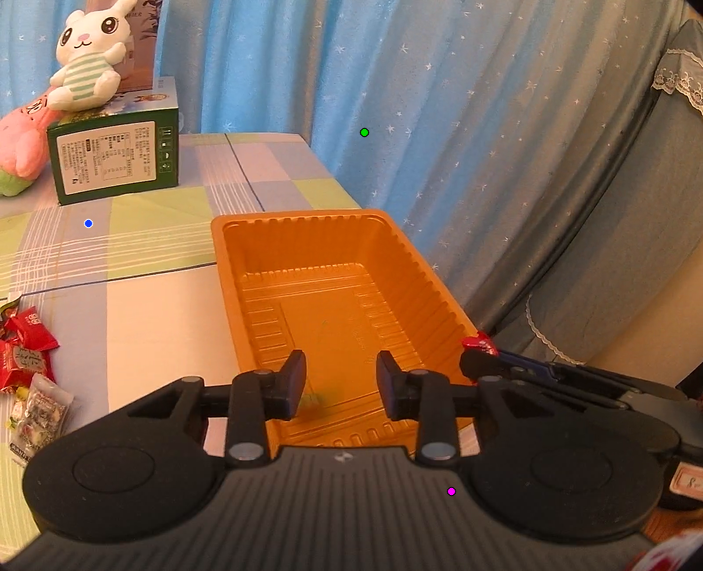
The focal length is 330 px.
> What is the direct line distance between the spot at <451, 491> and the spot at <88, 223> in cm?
48.7
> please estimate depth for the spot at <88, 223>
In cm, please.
34.6
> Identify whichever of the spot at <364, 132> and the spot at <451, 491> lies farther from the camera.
spot at <364, 132>
